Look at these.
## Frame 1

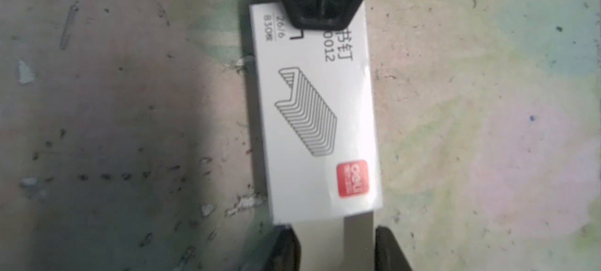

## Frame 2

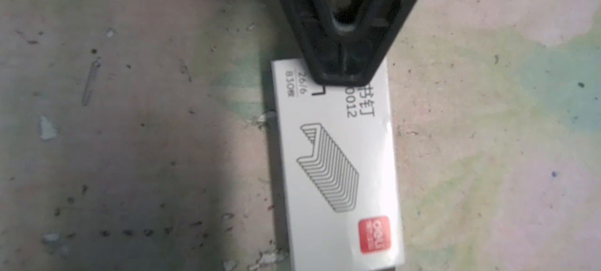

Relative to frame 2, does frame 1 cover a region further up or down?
Down.
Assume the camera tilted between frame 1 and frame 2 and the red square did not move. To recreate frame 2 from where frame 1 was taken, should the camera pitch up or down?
Up.
